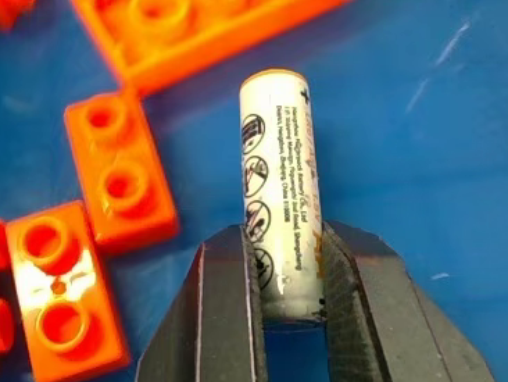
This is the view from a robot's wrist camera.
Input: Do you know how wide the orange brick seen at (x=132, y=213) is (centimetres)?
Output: Around 1.7 centimetres.
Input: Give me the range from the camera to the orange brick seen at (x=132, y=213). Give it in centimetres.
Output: Around 11.0 centimetres.
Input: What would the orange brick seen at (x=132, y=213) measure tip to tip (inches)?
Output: Around 1.3 inches.
